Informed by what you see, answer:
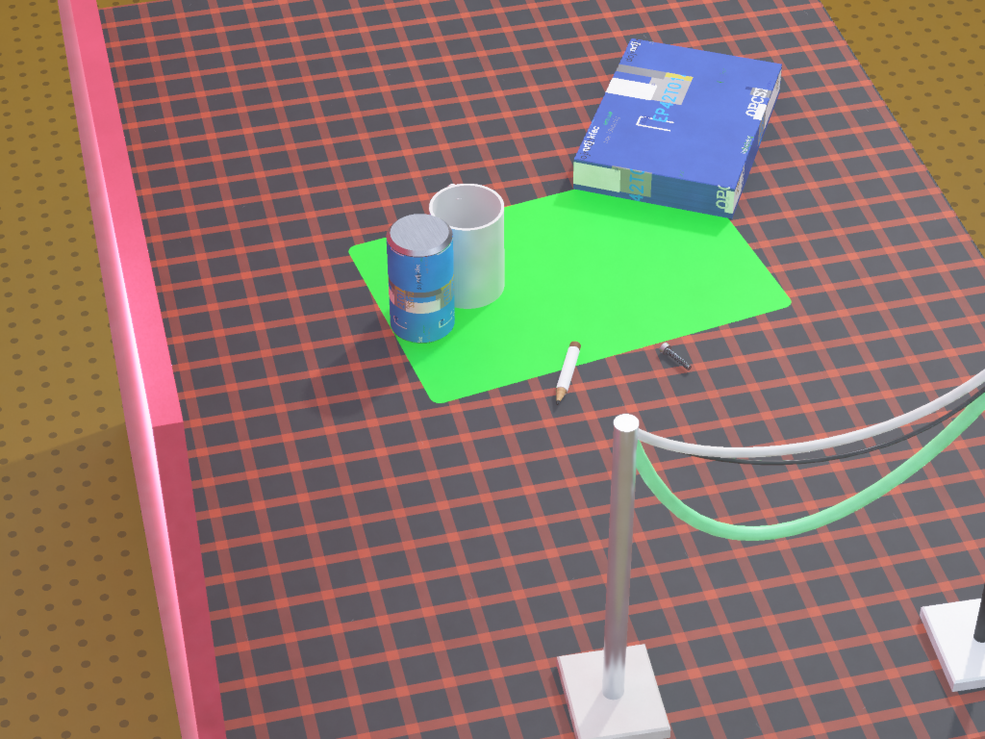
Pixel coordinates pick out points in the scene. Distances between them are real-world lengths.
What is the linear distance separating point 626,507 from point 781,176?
2.680 ft

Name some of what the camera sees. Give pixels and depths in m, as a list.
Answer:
- can (420, 278): 2.206 m
- box (678, 128): 2.467 m

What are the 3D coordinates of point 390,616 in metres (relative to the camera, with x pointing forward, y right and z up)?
(2.001, -0.092, -0.221)

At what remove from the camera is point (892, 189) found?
245.3 centimetres

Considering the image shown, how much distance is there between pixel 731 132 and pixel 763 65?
135 mm

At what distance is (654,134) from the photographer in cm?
245.9

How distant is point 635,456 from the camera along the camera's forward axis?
1.72m

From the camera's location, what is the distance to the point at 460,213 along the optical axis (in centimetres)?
231.6

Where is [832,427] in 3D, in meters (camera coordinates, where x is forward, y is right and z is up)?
(2.177, 0.331, -0.057)

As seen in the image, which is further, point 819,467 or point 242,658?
point 819,467

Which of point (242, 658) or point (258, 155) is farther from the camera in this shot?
point (258, 155)

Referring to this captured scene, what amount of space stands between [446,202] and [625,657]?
608 mm

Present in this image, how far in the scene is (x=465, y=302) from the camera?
230.3 centimetres

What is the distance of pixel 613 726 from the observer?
1890 mm

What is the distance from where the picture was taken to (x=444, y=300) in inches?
88.15

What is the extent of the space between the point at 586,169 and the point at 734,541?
53.8 centimetres

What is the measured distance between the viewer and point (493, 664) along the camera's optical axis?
1.96 m

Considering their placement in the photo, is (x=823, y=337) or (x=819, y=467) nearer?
(x=819, y=467)
